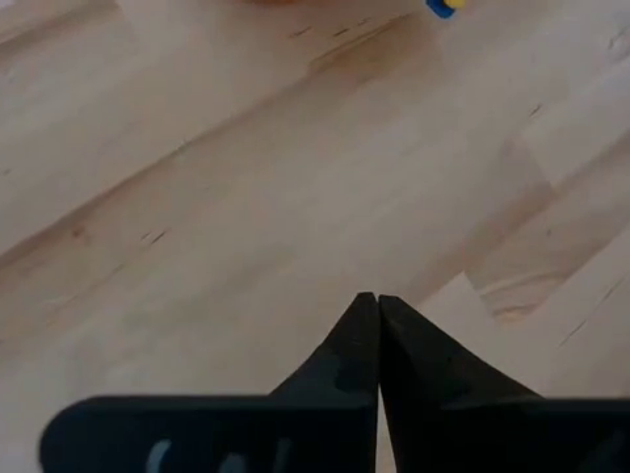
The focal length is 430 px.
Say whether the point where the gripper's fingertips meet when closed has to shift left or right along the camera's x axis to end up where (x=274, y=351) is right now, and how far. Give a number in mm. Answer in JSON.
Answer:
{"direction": "left", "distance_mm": 37}

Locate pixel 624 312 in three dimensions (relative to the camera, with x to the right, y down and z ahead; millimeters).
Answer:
(202, 49, 263)

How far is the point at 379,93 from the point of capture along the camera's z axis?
0.23m

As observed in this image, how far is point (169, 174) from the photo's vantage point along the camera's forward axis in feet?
0.70

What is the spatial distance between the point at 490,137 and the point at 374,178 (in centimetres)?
7.8

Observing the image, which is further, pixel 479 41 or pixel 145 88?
pixel 479 41

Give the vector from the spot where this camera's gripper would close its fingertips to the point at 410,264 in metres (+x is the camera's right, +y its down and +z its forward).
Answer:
(0.036, -0.004, 0.127)

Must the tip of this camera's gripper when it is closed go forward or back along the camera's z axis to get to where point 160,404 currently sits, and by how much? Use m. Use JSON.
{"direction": "back", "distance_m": 0.073}

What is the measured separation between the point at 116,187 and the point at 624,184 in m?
0.30

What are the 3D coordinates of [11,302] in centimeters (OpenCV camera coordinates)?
(-13.6, 3.0, 19.8)

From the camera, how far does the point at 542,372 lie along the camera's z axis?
0.25 meters

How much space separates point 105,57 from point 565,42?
0.874ft

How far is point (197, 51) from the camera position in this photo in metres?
0.22

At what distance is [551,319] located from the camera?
0.25 meters

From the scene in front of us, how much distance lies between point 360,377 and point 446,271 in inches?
7.47

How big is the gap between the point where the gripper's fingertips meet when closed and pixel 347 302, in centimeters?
12.0

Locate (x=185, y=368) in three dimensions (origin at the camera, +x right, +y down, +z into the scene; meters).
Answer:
(-0.063, 0.065, 0.212)

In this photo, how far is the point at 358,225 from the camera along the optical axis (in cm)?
23.0

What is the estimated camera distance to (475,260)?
0.797 feet

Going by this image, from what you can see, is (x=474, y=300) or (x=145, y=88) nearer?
(x=145, y=88)

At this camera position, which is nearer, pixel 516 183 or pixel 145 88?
pixel 145 88

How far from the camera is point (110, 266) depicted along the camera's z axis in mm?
206

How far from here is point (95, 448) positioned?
0.04m

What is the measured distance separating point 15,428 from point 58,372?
2.9cm

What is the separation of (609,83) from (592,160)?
5.4cm
